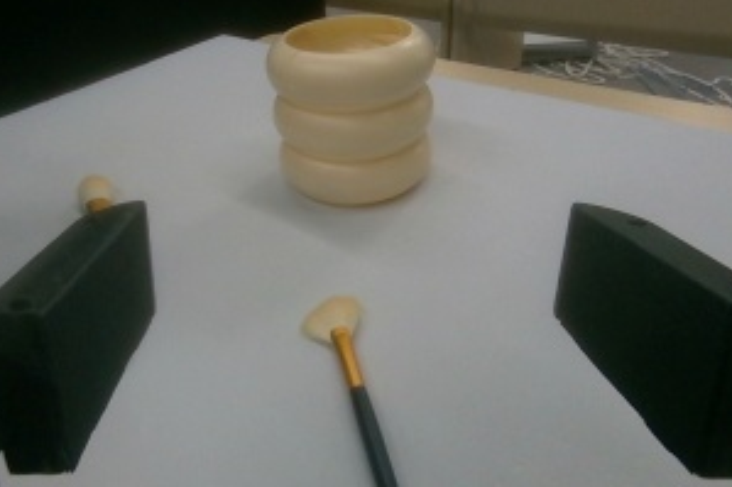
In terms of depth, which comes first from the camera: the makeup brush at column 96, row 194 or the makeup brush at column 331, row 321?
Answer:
the makeup brush at column 331, row 321
